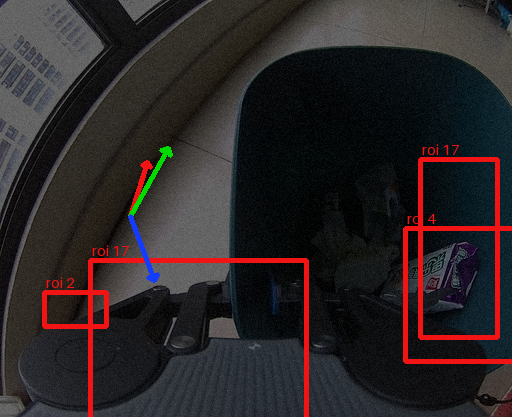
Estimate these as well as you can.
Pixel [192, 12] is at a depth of 0.398m.
